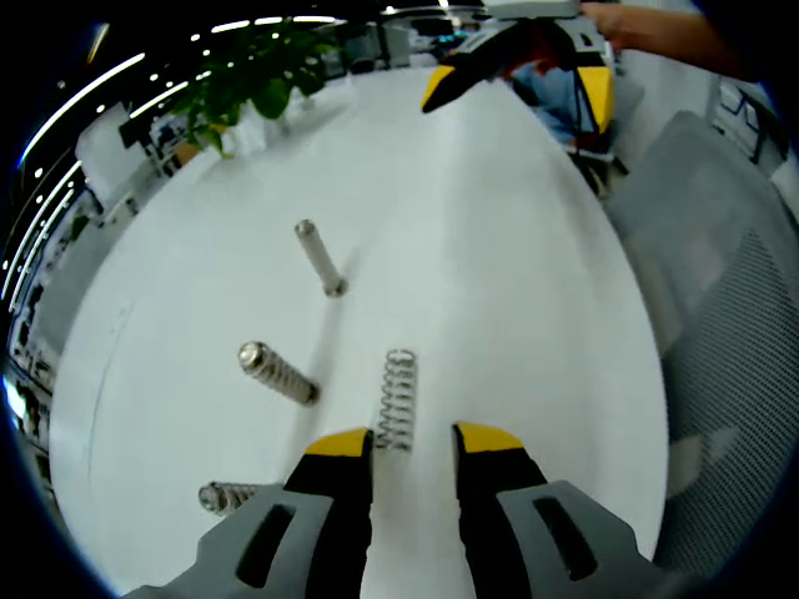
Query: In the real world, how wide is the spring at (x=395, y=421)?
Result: 1.6 cm
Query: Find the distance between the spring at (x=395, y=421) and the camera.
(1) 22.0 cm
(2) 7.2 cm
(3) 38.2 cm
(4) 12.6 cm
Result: (4)
